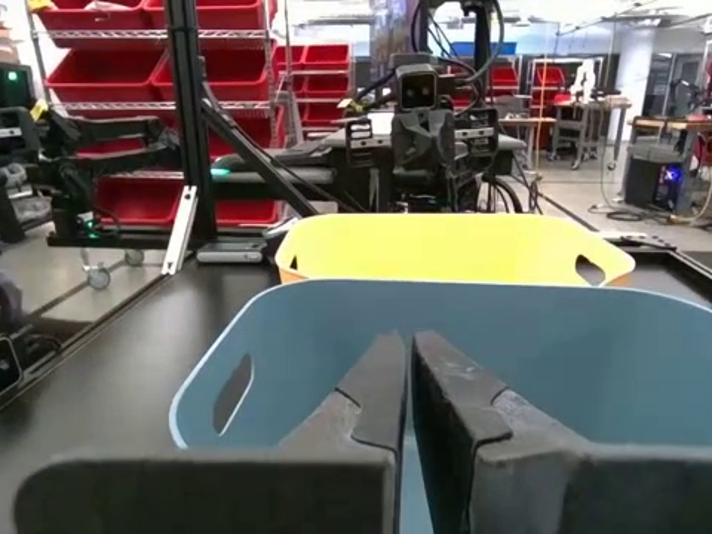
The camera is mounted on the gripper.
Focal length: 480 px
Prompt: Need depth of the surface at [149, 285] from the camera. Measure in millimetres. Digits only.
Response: 635

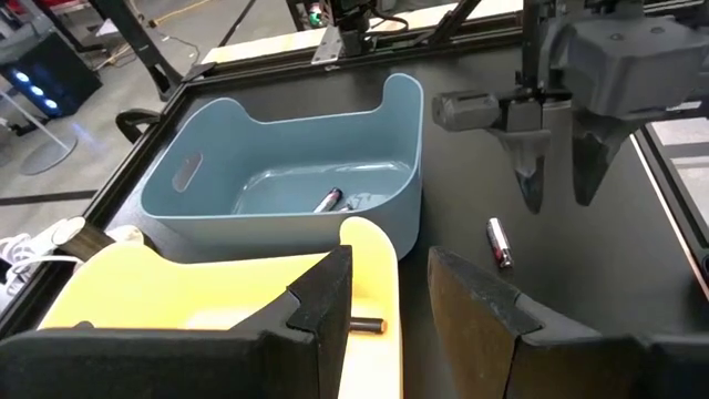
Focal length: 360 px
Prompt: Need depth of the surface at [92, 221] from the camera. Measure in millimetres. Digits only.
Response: 558

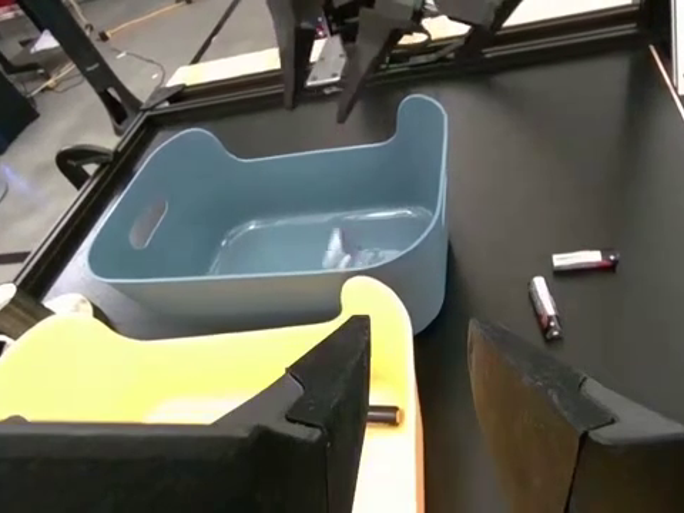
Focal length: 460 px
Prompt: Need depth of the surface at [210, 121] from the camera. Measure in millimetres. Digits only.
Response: 788

